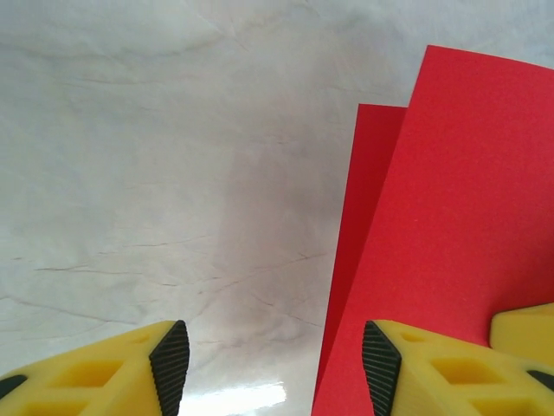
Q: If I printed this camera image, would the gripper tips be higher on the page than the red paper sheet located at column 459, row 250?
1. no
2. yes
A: 1.
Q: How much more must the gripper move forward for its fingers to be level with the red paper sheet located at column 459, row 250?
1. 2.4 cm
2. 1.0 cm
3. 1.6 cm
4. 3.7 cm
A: 4.
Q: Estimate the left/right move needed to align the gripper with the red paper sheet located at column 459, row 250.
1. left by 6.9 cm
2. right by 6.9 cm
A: 2.
